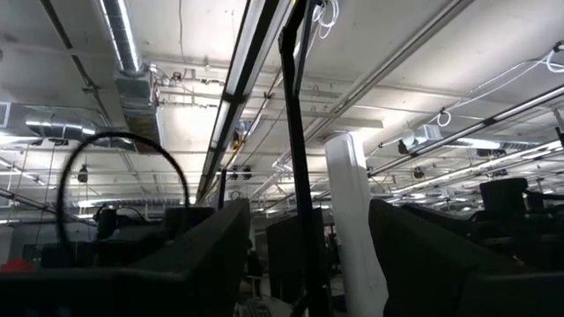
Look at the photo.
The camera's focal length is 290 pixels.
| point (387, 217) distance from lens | 3.5 in |
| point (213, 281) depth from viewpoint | 2.7 in |
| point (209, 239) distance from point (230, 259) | 0.6 in |
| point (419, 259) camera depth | 2.9 in |
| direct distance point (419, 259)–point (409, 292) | 0.5 in |
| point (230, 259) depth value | 3.2 in |
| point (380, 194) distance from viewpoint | 158.8 in |
